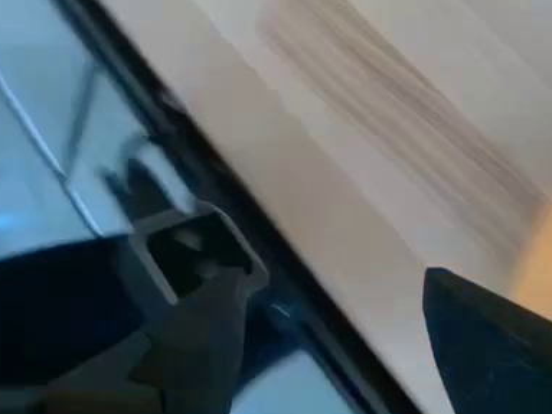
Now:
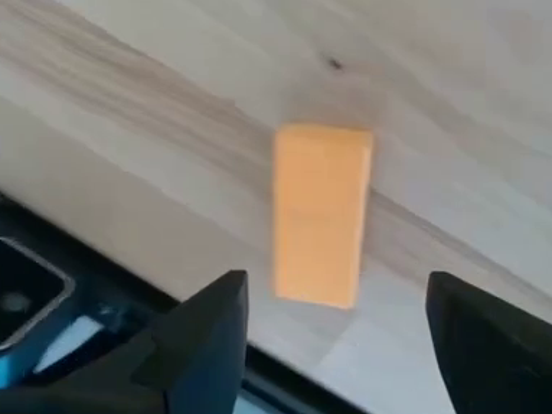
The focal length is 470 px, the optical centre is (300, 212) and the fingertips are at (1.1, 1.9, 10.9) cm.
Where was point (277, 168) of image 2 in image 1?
[537, 242]
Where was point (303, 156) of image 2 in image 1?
out of view
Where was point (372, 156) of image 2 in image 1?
out of view
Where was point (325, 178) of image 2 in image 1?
out of view
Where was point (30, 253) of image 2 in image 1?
[236, 230]
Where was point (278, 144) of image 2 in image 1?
[548, 218]
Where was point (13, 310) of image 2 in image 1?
[203, 276]
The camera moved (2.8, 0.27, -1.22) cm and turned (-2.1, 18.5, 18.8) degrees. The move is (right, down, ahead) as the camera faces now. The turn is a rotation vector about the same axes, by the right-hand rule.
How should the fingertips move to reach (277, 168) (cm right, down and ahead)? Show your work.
In image 1: (537, 242)
Lens distortion: small
Corrected for the turn = (537, 242) rotated by (2.1, -18.5, -18.8) degrees = (365, 176)
Parallax in x = 365 − 277 = 88 px
Pixels from centre = 365 − 300 = 65 px
Depth = (focal length × move right − pixels from centre × move ahead) / parallax = (470 × 2.8 − 65 × (-1.22)) / 88 = (1316 − (-79.3)) / 88 = 1395.3 / 88 = 15.9 cm
Right of the camera = (x − centre x) × depth / focal length = (277 − 300) × 15.9 / 470 = -0.8 cm
Down from the camera = (y − centre y) × depth / focal length = (168 − 212) × 15.9 / 470 = -1.5 cm
From the fingertips = (right, down, depth) − fingertips = (-0.8, -1.5, 15.9) − (1.1, 1.9, 10.9) = (-1.9, -3.4, 5.0) cm
Between the fingers? no
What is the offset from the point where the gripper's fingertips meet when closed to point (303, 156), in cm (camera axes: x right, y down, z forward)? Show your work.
In image 1: out of view, so can't triangulate
Depth by eye ≈ 15.1 cm
Right of the camera = (x − centre x) × depth / focal length = (303 − 300) × 15.1 / 470 = 0.1 cm
Down from the camera = (y − centre y) × depth / focal length = (156 − 212) × 15.1 / 470 = -1.8 cm
From the fingertips = (right, down, depth) − fingertips = (0.1, -1.8, 15.1) − (1.1, 1.9, 10.9) = (-1.0, -3.7, 4.2) cm
Between the fingers? no
